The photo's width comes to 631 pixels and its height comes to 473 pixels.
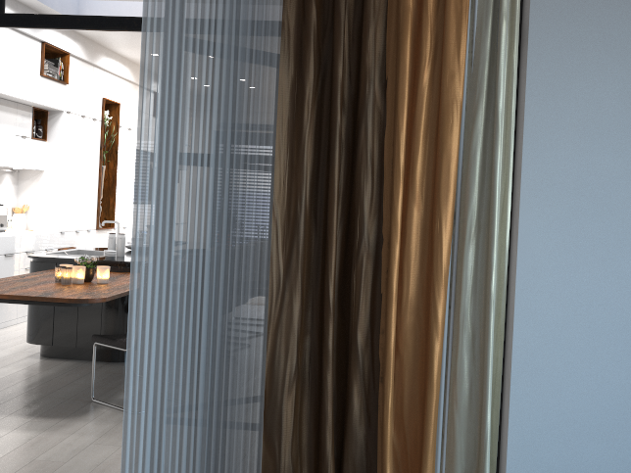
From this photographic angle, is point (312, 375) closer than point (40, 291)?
Yes

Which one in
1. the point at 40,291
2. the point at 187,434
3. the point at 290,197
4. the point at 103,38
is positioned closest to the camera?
the point at 290,197

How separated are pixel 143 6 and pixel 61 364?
4.82 metres

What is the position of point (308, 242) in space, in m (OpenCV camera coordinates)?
(-0.03, 0.02, 2.98)

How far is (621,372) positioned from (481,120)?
1003 millimetres

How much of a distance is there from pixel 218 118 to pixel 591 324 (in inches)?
59.3

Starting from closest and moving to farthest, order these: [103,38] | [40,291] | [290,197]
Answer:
[290,197] < [40,291] < [103,38]

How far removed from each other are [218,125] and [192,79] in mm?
191

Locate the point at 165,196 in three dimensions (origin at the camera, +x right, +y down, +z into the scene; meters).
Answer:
(-0.55, -0.15, 3.15)

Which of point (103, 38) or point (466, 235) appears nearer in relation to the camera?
point (466, 235)

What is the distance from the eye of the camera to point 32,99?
938 cm

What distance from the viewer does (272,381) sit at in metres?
2.93

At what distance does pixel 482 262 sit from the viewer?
2.99 m

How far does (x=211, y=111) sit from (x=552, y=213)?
1.26 m

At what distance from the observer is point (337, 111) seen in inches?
116

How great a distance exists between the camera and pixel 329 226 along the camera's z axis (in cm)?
294

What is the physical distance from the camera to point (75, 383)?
662cm

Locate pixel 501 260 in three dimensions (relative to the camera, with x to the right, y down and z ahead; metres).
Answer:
(0.64, 0.08, 3.00)

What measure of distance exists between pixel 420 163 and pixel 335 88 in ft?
1.28

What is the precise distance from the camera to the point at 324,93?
300cm

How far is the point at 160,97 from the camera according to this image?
3.13m

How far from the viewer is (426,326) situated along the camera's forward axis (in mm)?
2978

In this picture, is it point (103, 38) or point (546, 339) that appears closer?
point (546, 339)
